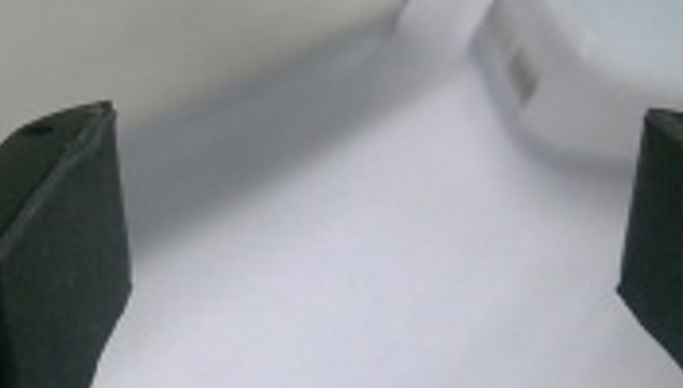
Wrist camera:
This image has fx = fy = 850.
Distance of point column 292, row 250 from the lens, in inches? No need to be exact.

About 13in

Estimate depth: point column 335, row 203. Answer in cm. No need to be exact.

About 35cm

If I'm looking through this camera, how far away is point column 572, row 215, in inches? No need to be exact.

About 16in

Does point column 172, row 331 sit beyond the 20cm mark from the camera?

Yes

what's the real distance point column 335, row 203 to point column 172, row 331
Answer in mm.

About 95mm

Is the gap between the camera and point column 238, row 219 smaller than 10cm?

No

